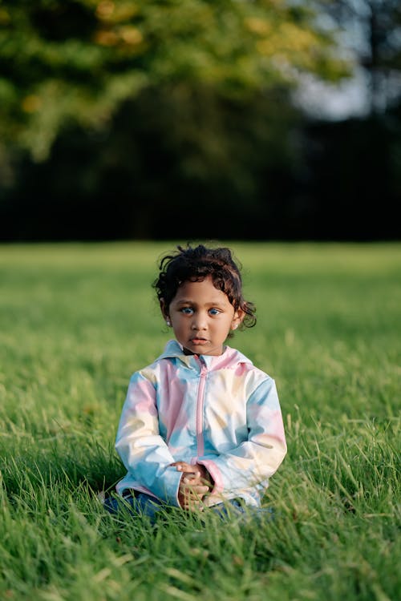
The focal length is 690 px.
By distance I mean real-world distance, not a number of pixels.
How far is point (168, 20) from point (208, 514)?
10600mm

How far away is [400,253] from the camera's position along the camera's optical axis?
20031mm

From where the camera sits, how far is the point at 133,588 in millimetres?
1679

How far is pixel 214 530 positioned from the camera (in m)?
1.95

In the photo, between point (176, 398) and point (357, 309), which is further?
point (357, 309)

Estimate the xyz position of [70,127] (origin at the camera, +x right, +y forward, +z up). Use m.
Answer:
(-6.45, 34.31, 8.65)

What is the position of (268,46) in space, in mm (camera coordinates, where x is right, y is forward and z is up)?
(1208, 12273, 4538)

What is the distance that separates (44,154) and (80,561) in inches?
775

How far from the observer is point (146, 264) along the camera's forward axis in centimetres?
1700

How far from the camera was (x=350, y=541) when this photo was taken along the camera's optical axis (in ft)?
6.02

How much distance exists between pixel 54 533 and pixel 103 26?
35.0ft

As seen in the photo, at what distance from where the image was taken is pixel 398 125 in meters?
36.6

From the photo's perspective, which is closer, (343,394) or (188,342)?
(188,342)

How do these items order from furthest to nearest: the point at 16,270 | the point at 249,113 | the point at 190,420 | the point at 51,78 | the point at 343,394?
the point at 249,113 → the point at 16,270 → the point at 51,78 → the point at 343,394 → the point at 190,420

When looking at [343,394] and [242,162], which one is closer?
[343,394]

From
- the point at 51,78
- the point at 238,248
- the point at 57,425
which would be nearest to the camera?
the point at 57,425

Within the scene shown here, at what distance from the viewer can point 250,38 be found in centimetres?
1274

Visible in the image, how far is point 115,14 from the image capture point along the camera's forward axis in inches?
414

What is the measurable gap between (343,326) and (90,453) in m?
4.51

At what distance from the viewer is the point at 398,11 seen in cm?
3503

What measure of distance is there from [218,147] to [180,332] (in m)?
35.1

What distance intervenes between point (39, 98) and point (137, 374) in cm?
1161

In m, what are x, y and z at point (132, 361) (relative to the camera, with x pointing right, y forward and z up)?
(-0.47, 4.79, -0.42)
